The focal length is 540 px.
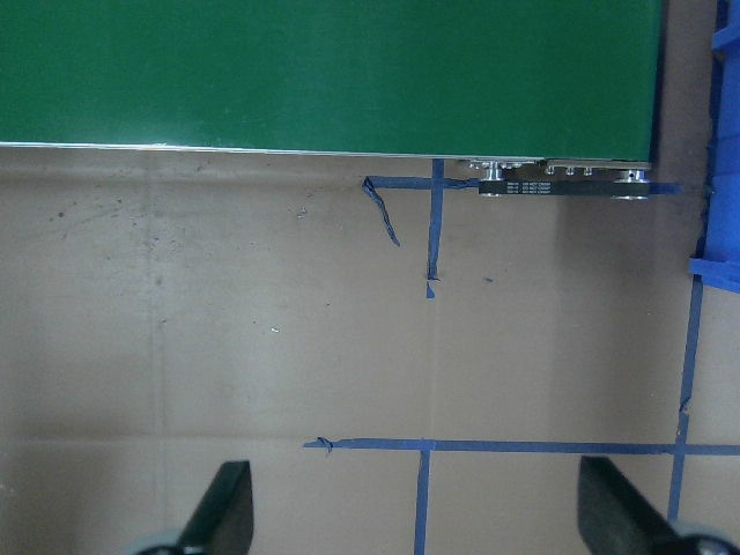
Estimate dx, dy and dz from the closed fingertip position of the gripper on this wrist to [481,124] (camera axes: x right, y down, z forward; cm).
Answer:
(6.8, -17.0, 23.4)

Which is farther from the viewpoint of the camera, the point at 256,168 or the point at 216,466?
the point at 216,466

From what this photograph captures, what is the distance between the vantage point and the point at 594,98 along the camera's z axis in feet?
1.289

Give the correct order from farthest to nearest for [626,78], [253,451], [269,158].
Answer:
[253,451] → [269,158] → [626,78]

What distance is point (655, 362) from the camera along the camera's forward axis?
49.0cm

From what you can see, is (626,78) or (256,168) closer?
(626,78)

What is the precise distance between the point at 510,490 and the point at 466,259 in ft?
0.731

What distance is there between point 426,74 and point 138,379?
1.191 ft

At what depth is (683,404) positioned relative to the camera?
49.6 cm

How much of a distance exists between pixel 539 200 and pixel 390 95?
0.169m

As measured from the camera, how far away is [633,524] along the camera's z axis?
0.373 feet

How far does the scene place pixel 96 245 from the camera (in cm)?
47.5

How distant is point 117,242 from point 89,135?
110mm

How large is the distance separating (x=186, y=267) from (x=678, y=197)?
17.24 inches

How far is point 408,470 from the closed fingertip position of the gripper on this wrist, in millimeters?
364

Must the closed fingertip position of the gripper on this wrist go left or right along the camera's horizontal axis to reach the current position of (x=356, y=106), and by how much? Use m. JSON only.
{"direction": "left", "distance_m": 0.023}

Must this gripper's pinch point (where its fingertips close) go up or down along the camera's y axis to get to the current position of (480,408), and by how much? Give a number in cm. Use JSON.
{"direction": "down", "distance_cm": 6.3}

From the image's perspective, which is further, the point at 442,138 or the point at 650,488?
the point at 650,488

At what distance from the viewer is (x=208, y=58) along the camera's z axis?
389 millimetres

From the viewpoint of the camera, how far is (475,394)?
49.3 cm

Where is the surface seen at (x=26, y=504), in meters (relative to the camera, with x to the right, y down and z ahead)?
(-0.328, 0.215, 0.505)

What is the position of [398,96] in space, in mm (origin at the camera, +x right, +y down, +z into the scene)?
(19, -132, 392)

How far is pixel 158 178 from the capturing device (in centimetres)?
46.8

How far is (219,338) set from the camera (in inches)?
19.13

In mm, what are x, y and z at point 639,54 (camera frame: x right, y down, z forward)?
(195, -162, 390)

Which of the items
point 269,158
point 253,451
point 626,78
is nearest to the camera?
point 626,78

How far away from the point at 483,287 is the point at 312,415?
19.5cm
